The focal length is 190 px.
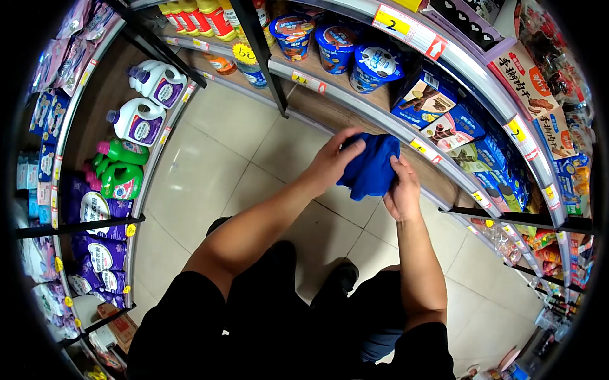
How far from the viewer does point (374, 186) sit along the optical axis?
14.69 inches

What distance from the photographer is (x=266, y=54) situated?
1.350 ft

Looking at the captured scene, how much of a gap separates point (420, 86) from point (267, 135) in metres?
0.717

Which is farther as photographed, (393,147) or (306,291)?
(306,291)

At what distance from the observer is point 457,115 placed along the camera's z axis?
0.276m

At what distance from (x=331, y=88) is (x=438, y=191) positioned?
25.92 inches

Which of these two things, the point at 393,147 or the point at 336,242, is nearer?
the point at 393,147

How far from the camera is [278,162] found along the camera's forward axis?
0.876 meters

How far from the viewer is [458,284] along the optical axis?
2.609 ft

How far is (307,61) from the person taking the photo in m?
0.419

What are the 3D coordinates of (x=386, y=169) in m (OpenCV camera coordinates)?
(0.156, -0.035, 0.373)

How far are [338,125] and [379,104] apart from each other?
1.094 feet

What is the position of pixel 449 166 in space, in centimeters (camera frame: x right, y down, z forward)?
(37.0, -5.3, 41.4)

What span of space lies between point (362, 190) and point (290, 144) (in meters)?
0.576

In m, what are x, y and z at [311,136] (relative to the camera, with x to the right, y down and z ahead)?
(0.010, -0.235, 0.886)

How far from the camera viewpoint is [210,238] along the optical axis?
1.010ft

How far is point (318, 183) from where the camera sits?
35.4 centimetres

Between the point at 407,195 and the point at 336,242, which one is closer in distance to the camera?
the point at 407,195

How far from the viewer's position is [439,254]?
0.817m

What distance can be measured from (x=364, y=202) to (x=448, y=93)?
24.90 inches

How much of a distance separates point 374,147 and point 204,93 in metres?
1.003
